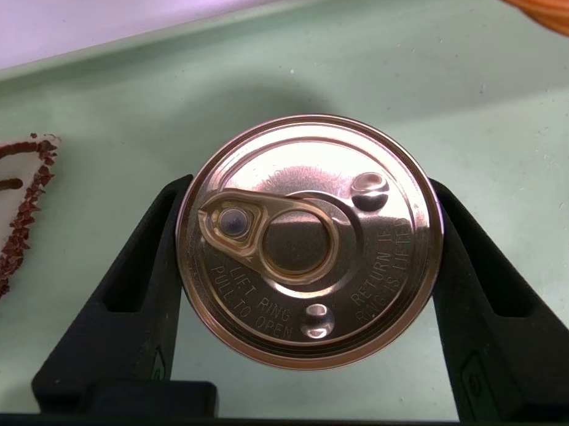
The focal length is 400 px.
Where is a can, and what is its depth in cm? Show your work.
Location: (310, 224)
Endpoints: (176, 242), (442, 242)
Apparent size = 442 - 176 = 266 px
Physical size ~ 6.5 cm
Distance = focal length * physical size / apparent size = 400 * 6.5 / 266 = 9.8 cm
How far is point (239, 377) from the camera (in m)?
0.15
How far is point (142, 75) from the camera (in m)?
0.13
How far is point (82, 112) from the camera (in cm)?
12.9
